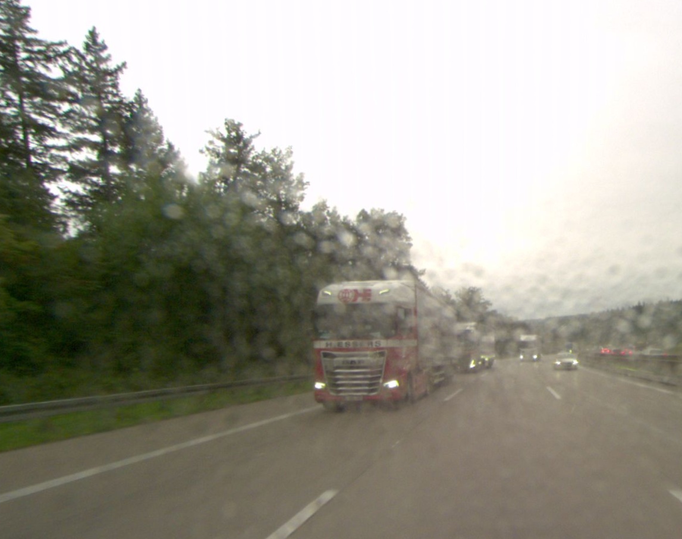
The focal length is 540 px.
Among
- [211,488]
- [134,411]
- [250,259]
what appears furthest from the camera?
[250,259]

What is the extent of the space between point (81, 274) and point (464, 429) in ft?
56.8

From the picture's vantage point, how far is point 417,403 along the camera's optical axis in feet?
57.0

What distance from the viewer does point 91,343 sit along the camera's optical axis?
2161 cm

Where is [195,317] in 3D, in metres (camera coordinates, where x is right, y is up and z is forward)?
(-6.26, -2.44, 27.85)

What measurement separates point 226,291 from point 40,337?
9.20 m

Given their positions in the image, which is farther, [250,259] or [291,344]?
[291,344]

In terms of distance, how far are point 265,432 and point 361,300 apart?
452 centimetres

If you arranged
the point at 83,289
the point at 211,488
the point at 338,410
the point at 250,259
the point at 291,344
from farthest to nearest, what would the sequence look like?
the point at 291,344 → the point at 250,259 → the point at 83,289 → the point at 338,410 → the point at 211,488

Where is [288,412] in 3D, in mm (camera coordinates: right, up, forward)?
(-1425, -4340, 16948)

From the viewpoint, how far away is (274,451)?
32.9ft

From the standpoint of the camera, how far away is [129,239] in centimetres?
2420

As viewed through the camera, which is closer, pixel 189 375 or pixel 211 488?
pixel 211 488

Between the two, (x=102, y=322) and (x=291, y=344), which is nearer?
(x=102, y=322)

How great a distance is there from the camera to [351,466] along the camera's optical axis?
8089mm

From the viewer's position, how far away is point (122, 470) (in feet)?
30.1

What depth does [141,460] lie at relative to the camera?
9996mm

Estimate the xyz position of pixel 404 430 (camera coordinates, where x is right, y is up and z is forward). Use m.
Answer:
(1.39, -3.49, 11.52)

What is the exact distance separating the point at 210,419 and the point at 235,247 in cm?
1334

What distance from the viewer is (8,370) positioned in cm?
1934

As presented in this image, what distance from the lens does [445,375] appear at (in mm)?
24568

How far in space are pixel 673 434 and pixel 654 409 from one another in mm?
4129

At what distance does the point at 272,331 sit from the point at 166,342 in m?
8.36
